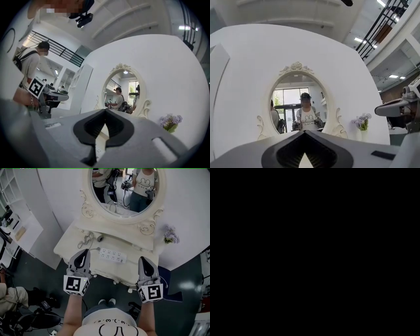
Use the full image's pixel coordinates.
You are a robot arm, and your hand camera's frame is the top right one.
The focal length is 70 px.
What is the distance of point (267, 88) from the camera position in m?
0.51

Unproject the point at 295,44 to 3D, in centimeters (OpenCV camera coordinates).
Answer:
(-24.1, -50.5, 88.2)

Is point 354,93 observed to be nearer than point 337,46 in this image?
Yes

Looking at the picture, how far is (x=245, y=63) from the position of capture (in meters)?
0.59

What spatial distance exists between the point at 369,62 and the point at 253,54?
3.89 metres

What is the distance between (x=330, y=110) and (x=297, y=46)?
2.684 ft

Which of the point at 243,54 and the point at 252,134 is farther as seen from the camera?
the point at 243,54

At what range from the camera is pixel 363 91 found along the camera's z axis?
0.78 metres

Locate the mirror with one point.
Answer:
(299, 106)

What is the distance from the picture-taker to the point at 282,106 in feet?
1.71

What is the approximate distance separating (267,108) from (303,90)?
1.068 feet

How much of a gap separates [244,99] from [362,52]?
4543 millimetres

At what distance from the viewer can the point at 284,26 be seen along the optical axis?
1144 mm

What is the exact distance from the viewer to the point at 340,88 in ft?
2.29

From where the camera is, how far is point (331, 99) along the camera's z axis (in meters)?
0.60

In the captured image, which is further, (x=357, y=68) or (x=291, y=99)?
(x=357, y=68)

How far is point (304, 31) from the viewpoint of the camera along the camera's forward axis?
1.14 meters

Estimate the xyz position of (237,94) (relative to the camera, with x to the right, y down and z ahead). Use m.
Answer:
(-0.648, 0.072, 0.432)
